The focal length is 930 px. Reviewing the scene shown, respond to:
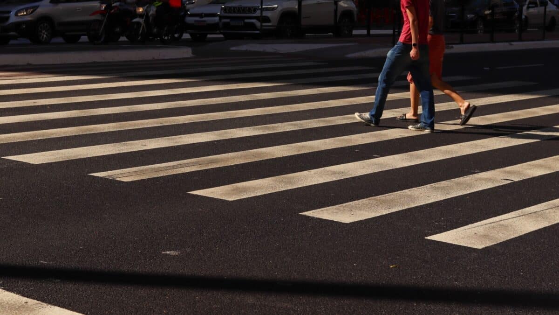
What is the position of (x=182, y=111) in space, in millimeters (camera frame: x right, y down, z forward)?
(-1143, -537, 10992)

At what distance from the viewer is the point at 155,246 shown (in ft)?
17.3

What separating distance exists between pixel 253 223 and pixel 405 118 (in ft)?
16.8

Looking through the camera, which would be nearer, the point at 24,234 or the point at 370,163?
the point at 24,234

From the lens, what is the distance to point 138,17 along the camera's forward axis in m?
23.6

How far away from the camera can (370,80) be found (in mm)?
15258

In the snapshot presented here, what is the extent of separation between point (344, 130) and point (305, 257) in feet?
15.8

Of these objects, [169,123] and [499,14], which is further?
[499,14]

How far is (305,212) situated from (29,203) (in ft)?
6.02

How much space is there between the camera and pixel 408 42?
959cm

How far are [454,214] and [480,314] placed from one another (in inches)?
74.4

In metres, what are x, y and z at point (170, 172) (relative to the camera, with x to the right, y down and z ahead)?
(-0.86, 0.12, 7.36)

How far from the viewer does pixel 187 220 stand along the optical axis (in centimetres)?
588

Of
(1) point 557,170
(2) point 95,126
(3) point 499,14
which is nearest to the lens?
(1) point 557,170

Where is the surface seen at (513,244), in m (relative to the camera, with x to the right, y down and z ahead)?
(1.36, 0.51, 5.44)

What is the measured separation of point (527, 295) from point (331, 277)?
970 mm

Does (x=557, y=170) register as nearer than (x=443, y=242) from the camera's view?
No

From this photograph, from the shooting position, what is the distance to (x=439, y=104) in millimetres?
12422

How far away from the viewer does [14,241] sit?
5289mm

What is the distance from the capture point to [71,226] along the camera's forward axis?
18.6 feet

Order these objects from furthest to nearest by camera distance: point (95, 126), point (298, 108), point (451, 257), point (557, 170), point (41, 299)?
point (298, 108) → point (95, 126) → point (557, 170) → point (451, 257) → point (41, 299)

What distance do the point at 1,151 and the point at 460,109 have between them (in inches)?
216

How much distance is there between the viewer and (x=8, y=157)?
7.79 metres
